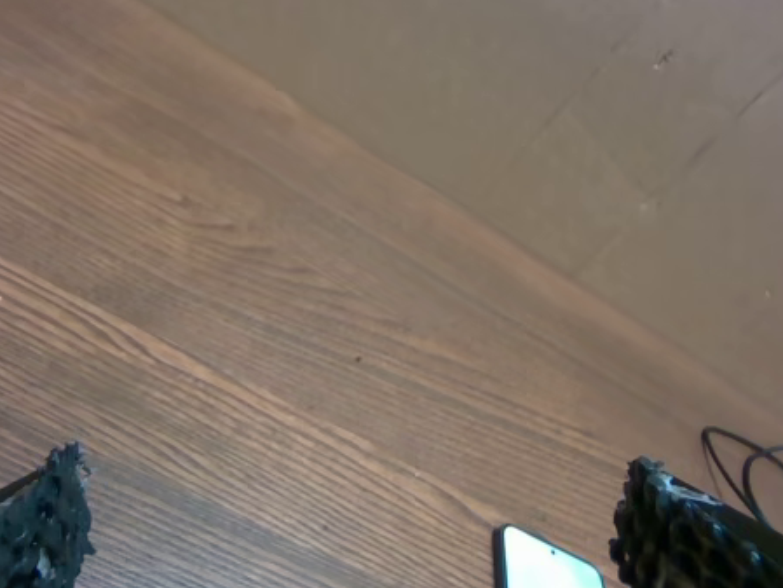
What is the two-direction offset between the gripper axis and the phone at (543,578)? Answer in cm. You'd move 10.1 centimeters to the right and 20.6 centimeters down.
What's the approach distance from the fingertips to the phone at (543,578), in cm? Approximately 14.0 centimeters.
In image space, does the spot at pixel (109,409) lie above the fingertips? Yes.
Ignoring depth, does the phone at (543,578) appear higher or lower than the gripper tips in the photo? In the photo, the phone at (543,578) appears lower than the gripper tips.
